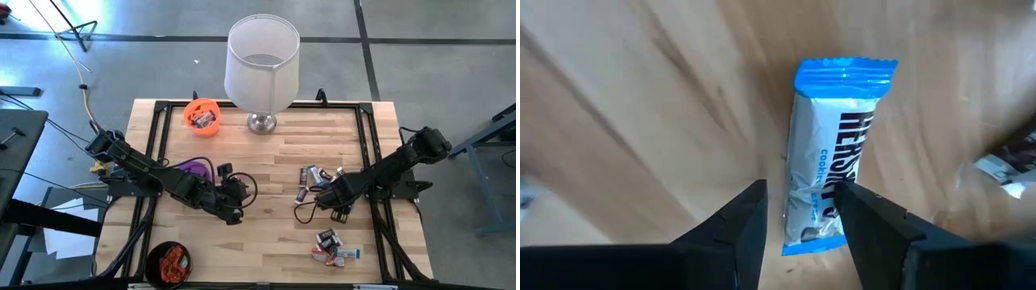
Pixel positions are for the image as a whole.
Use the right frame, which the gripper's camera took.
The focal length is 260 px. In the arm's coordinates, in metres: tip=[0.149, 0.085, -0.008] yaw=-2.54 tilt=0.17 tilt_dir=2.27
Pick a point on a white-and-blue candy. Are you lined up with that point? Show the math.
White-and-blue candy: pixel (806, 225)
Where the gripper would land: (808, 189)
Gap right in the picture ~ 0.000 m
Gap up in the picture ~ -0.014 m
Picture right, in the arm's axes = (cos(yaw), sin(yaw)) = (cos(-2.54), sin(-2.54)) = (-0.824, -0.566)
Picture up, in the arm's axes = (-sin(yaw), cos(yaw)) = (0.566, -0.824)
Move = gap right * picture right + gap up * picture up = 0.000 * (-0.824, -0.566) + (-0.014) * (0.566, -0.824) = (-0.008, 0.012) m
Goal = tip + move = (0.149, 0.085) + (-0.008, 0.012) = (0.141, 0.097) m
Distance to move = sqrt((-0.008)**2 + 0.012**2) = 0.014 m
Lined up (within 0.02 m)? 0.014 < 0.02, so yes
